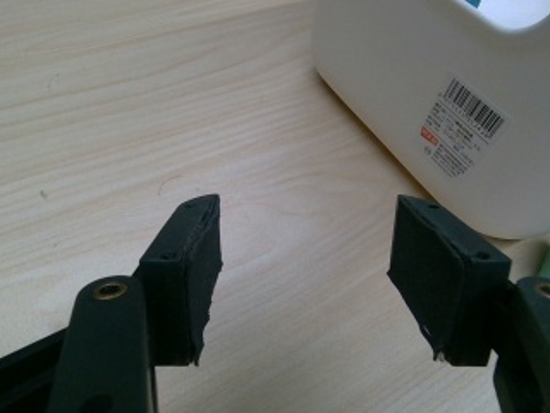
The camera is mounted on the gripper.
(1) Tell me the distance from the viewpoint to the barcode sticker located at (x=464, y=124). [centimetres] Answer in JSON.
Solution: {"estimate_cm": 14.0}
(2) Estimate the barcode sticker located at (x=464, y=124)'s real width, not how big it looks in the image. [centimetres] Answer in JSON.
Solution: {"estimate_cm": 2.6}
